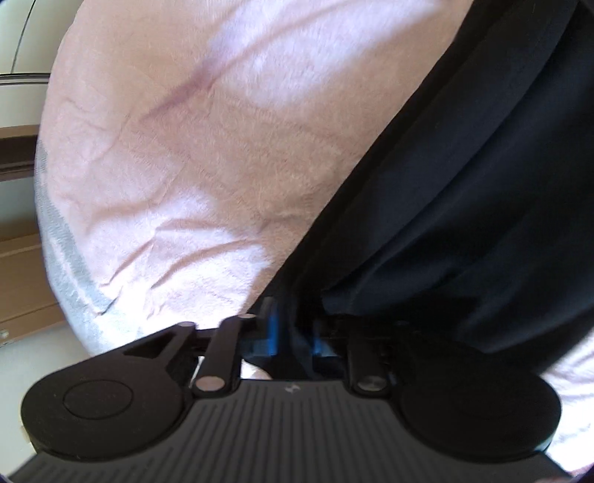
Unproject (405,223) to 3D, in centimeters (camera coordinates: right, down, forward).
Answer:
(5.5, -0.7, 12.8)

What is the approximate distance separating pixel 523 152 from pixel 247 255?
18.5 cm

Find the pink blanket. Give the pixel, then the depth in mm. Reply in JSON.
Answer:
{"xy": [204, 148], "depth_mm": 193}

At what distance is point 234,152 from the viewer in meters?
0.18

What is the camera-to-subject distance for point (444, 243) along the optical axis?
128 mm

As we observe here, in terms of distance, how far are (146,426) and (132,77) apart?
313mm

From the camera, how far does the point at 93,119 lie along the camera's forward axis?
0.894ft

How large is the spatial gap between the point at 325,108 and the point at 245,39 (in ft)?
0.29

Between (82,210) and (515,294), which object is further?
(82,210)

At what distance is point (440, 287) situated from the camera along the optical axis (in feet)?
0.45

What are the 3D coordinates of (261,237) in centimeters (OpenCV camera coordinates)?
(-2.2, 0.0, 18.4)

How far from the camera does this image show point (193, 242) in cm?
21.3

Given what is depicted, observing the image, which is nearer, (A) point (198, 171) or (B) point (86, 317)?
(A) point (198, 171)

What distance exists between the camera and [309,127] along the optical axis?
0.508 feet

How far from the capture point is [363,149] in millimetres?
143

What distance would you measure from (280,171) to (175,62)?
0.15 m

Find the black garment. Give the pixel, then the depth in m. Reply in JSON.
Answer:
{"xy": [464, 186], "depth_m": 0.115}

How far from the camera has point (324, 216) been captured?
0.524 feet

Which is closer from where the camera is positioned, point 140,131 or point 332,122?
point 332,122
